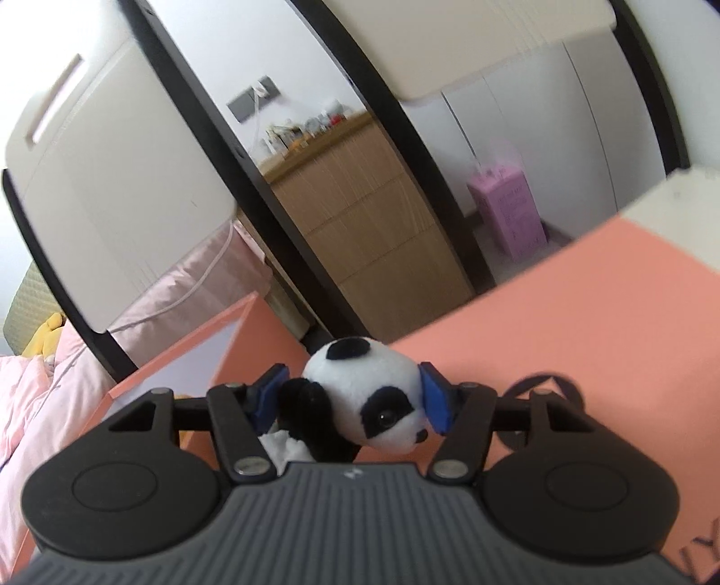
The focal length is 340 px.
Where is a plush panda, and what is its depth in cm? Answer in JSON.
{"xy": [358, 393], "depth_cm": 11.3}
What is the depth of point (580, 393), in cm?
13.5
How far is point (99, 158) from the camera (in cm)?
26.1
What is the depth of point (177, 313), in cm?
56.9
